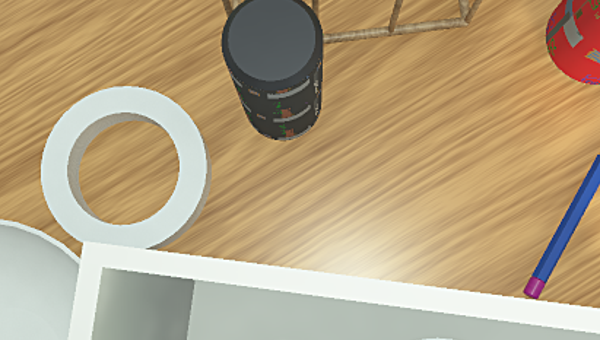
Q1. How far off is pixel x=443, y=67 from pixel x=13, y=218 (cm)? Format: JSON
A1. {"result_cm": 31.6}

Q2. From the camera, how far is the pencil at x=570, y=221 (cm)? Format: JSON
A2. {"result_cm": 48.0}

Q3. What's the distance from my viewpoint to pixel x=443, y=67 (cm)? Format: JSON
A3. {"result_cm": 50.8}

Q4. Estimate the camera's range to pixel x=50, y=76. Use cm. Format: JSON
A4. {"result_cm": 51.3}

Q5. Determine the distance from pixel x=94, y=108 to the pencil at x=570, y=221. Use cm. Format: JSON
A5. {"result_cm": 32.2}

Q6. Pixel x=278, y=80 is how far from pixel x=580, y=67 (cm)? Format: JSON
A6. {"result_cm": 22.1}

